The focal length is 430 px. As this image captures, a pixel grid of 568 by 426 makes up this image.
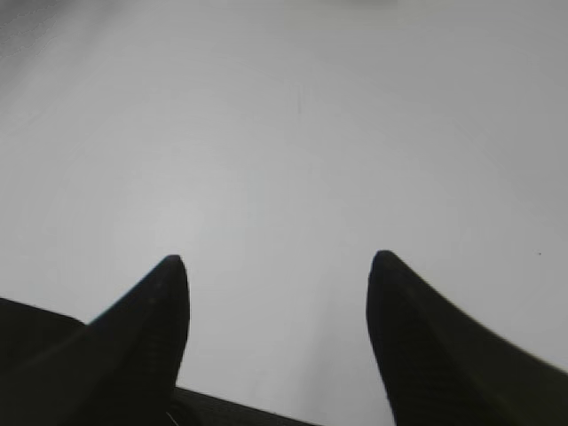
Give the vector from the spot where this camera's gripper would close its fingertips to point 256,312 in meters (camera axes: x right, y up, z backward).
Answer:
(-0.020, -0.057, -0.188)

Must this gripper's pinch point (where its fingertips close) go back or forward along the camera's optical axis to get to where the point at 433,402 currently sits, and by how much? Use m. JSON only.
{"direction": "back", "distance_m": 0.043}

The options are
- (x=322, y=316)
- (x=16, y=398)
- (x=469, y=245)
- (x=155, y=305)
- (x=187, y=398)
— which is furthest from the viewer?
(x=469, y=245)

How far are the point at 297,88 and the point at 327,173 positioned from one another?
86 millimetres

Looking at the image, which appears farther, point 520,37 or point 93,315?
point 520,37

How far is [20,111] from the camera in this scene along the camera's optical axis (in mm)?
358

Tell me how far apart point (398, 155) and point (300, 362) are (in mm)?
182

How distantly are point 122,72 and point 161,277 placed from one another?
323 mm

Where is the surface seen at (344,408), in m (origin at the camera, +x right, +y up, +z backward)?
(0.039, -0.140, -0.289)

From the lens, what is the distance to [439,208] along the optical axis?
0.348 metres

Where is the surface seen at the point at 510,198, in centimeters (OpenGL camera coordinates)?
(18.2, -0.1, -35.5)

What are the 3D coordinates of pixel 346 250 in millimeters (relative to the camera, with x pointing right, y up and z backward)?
(46, -41, -330)

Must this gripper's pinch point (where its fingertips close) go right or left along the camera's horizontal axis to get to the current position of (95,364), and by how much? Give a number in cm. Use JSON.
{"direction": "left", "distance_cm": 3.0}

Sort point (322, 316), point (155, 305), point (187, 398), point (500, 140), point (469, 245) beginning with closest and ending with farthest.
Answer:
1. point (155, 305)
2. point (187, 398)
3. point (322, 316)
4. point (469, 245)
5. point (500, 140)

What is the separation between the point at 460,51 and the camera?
0.408 meters

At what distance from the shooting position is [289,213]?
1.110ft

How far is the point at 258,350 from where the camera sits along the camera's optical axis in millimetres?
299

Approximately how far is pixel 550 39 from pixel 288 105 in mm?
265

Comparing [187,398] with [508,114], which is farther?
[508,114]

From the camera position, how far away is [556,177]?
0.365 metres

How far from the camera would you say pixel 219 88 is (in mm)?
378

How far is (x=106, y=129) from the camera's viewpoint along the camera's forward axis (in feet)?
1.170

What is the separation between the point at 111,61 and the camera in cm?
38.2

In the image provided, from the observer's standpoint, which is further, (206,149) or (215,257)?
(206,149)

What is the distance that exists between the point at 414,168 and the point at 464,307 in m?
0.114

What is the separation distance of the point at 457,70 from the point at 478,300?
0.679ft

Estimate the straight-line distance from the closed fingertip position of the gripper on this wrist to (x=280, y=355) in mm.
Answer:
196
